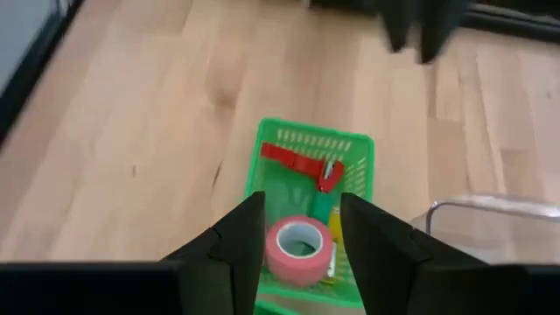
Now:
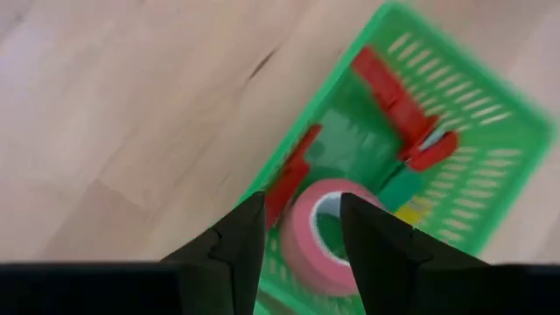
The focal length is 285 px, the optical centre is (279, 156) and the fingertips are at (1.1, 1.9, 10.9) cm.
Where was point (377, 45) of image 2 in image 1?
[270, 140]
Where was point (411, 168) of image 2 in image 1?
[324, 192]
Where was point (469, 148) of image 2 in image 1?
[350, 165]
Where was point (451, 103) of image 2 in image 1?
[325, 148]
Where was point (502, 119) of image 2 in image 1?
[350, 145]
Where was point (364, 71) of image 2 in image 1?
[270, 154]
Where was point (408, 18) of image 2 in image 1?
[274, 122]
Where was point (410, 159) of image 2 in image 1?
[322, 187]
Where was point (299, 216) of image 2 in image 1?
[269, 242]
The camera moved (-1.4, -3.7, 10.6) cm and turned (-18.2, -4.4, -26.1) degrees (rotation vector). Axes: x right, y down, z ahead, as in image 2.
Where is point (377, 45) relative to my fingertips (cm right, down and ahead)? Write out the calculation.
Match in image 1: (270, 140)
Lens distortion: small
Without the rotation = (270, 140) rotated by (18.2, 4.4, 26.1) degrees = (321, 50)
Disparity in x = 321 − 377 = -56 px
Pixels from centre = 321 − 279 = 42 px
Depth = (focal length × move right − pixels from centre × move ahead) ÷ disparity = (285 × (-1.4) − 42 × 10.6) ÷ (-56) = (-399 − 445.2) ÷ (-56) = -844.2 ÷ (-56) = 15.1 cm
Right of the camera = (x − centre x) × depth ÷ focal length = (377 − 279) × 15.1 ÷ 285 = 5.2 cm
Down from the camera = (y − centre y) × depth ÷ focal length = (45 − 156) × 15.1 ÷ 285 = -5.9 cm
From the fingertips = (right, down, depth) − fingertips = (5.2, -5.9, 15.1) − (1.1, 1.9, 10.9) = (4.1, -7.8, 4.2) cm
Between the fingers? no
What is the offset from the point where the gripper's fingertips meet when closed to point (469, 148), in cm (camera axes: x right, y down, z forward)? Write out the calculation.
Match in image 1: (350, 165)
Lens distortion: small
Without the rotation = (350, 165) rotated by (18.2, 4.4, 26.1) degrees = (384, 112)
Disparity in x = 384 − 469 = -85 px
Pixels from centre = 384 − 279 = 105 px
Depth = (focal length × move right − pixels from centre × move ahead) ÷ disparity = (285 × (-1.4) − 105 × 10.6) ÷ (-85) = (-399 − 1113) ÷ (-85) = -1512 ÷ (-85) = 17.8 cm
Right of the camera = (x − centre x) × depth ÷ focal length = (469 − 279) × 17.8 ÷ 285 = 11.9 cm
Down from the camera = (y − centre y) × depth ÷ focal length = (148 − 156) × 17.8 ÷ 285 = -0.5 cm
From the fingertips = (right, down, depth) − fingertips = (11.9, -0.5, 17.8) − (1.1, 1.9, 10.9) = (10.8, -2.4, 6.9) cm
Between the fingers? no
